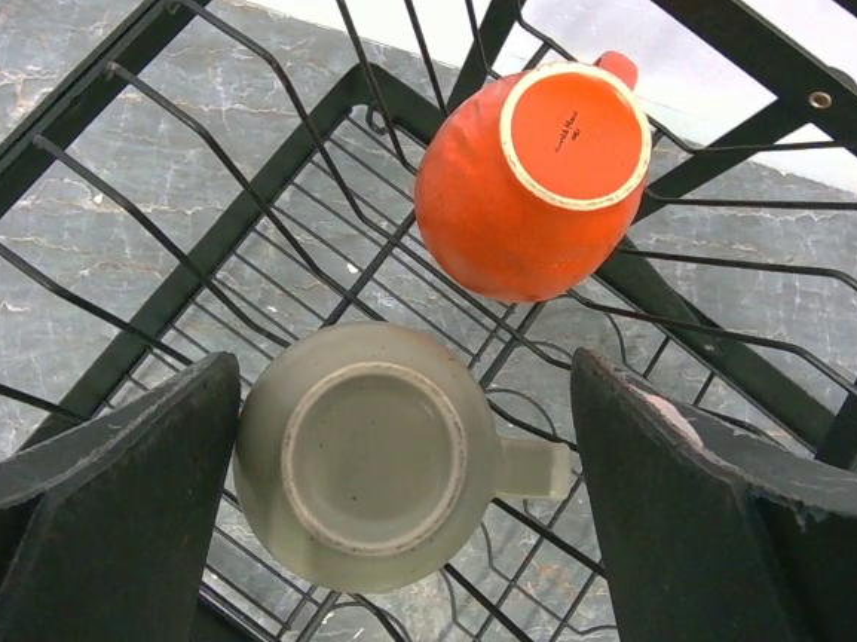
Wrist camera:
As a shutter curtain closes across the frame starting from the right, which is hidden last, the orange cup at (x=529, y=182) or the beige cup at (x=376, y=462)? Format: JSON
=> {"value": "the beige cup"}
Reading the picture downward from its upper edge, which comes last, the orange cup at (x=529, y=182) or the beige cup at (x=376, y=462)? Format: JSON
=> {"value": "the beige cup"}
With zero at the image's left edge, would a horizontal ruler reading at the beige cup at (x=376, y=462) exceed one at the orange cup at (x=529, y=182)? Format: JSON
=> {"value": "no"}
